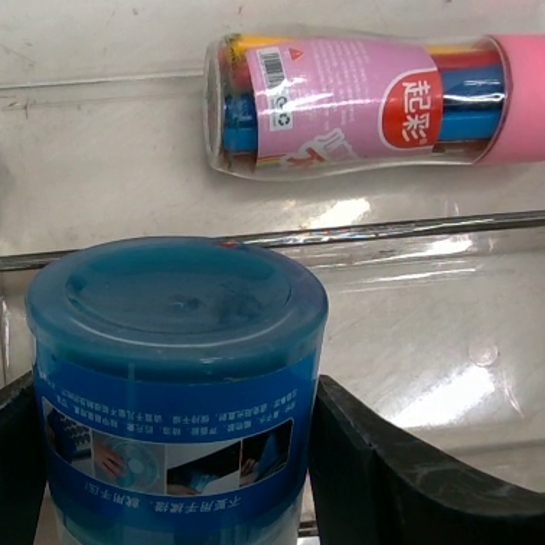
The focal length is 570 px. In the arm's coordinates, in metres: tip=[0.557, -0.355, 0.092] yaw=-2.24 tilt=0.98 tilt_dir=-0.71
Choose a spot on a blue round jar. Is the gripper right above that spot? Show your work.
Blue round jar: pixel (176, 404)
Where the gripper would land: (180, 386)
Gap right in the picture ≈ -0.002 m
Gap up in the picture ≈ -0.002 m
Picture right, in the arm's axes = (cos(yaw), sin(yaw)) = (cos(-2.24), sin(-2.24)) = (-0.620, -0.784)
Picture up, in the arm's axes = (-sin(yaw), cos(yaw)) = (0.784, -0.620)
Move = gap right · picture right + gap up · picture up = -0.002 · (-0.620, -0.784) + (-0.002) · (0.784, -0.620) = (0.000, 0.003) m
Target = tip + move = (0.557, -0.355) + (0.000, 0.003) = (0.557, -0.352) m
Distance to move = √(0.000² + 0.003²) = 0.003 m
Lined up (within 0.02 m)? 0.003 < 0.02, so yes
